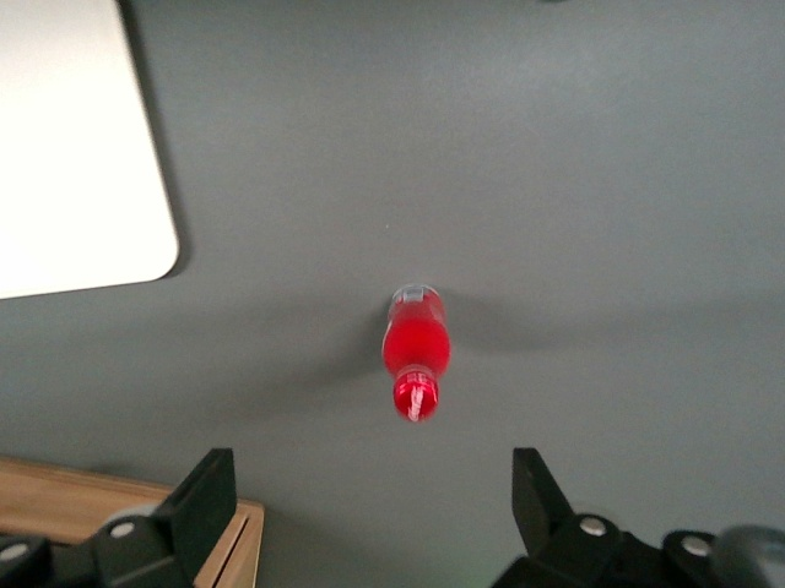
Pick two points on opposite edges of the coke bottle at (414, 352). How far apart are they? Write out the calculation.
Actual size ≈ 4.7 cm
Edges: (383, 352), (449, 352)
Apparent size = 449 - 383 = 66 px
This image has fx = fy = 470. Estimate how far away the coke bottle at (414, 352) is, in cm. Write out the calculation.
Distance = focal length · actual size / apparent size = 470 · 4.7 / 66 = 33.5 cm
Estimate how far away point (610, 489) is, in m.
0.508
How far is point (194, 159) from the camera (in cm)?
41.5
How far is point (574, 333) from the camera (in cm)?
45.9
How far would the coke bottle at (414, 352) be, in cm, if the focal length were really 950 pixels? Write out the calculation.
Distance = focal length · actual size / apparent size = 950 · 4.7 / 66 = 67.7 cm
